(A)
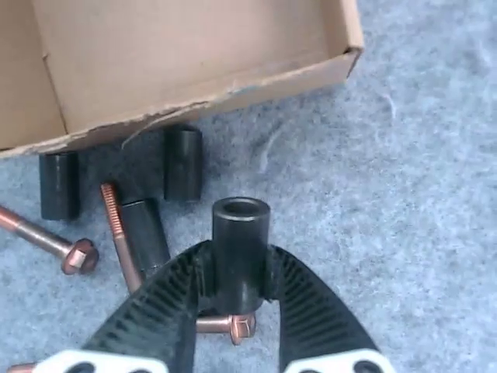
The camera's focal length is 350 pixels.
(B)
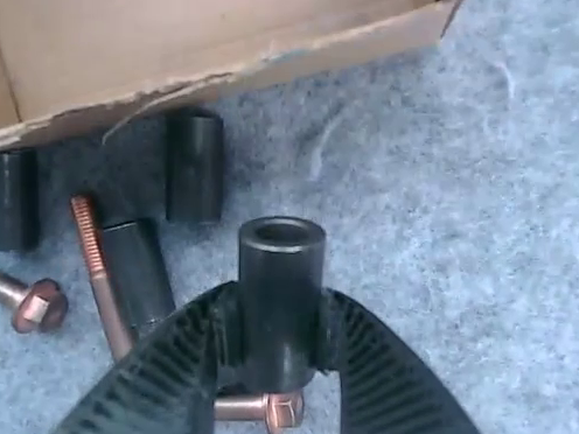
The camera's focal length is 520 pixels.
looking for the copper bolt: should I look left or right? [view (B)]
left
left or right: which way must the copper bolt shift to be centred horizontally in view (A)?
right
